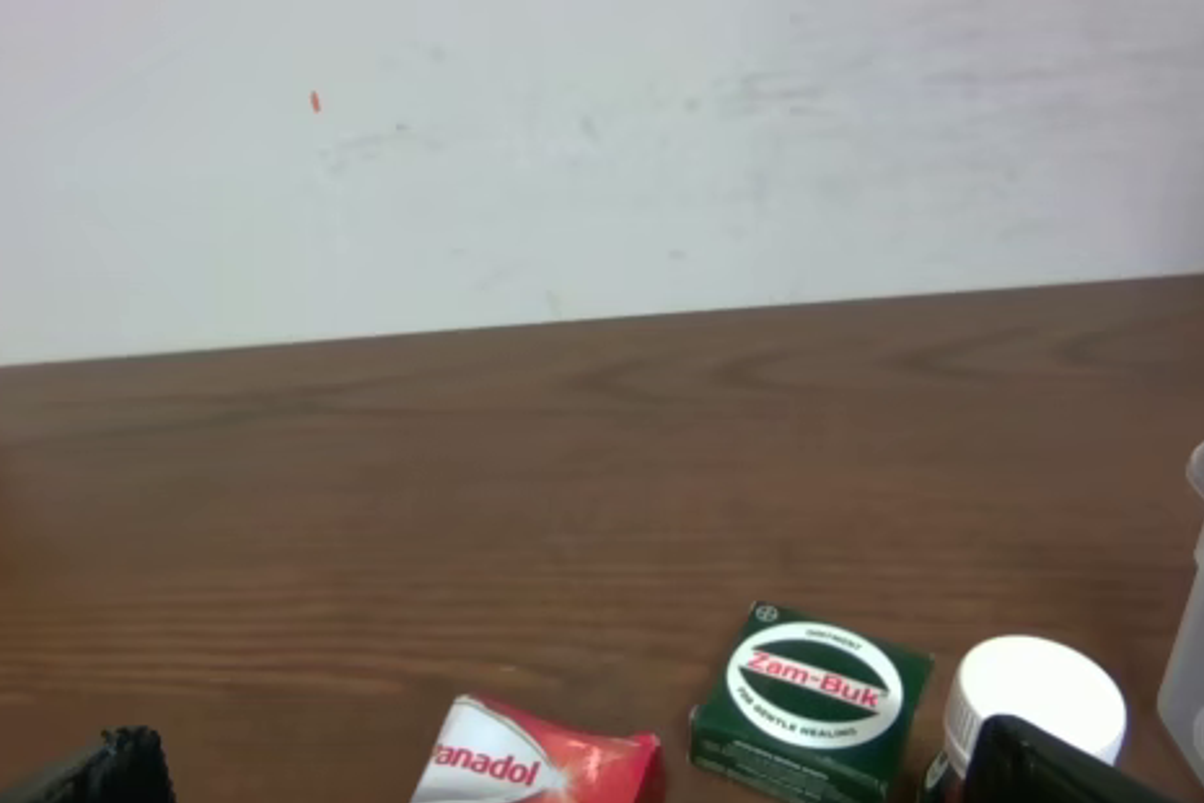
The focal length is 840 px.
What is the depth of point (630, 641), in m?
0.338
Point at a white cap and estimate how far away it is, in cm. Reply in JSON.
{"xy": [1026, 677], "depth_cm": 16.7}
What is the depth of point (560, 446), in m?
0.474
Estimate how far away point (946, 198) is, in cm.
55.5
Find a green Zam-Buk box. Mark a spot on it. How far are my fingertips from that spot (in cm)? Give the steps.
Where the fingertips would meet: pixel (535, 765), depth ~ 9.5 cm
Green Zam-Buk box: pixel (803, 721), depth ~ 26.5 cm
Ahead = object depth - fingertip depth = 26.5 - 9.5 = 17.0 cm
Right of the fingertips ~ 8.3 cm
Down from the fingertips ~ 4.6 cm
Straight-line distance = sqrt(ahead**2 + right**2 + down**2) = sqrt(17.0**2 + 8.3**2 + 4.6**2) = 19.5 cm
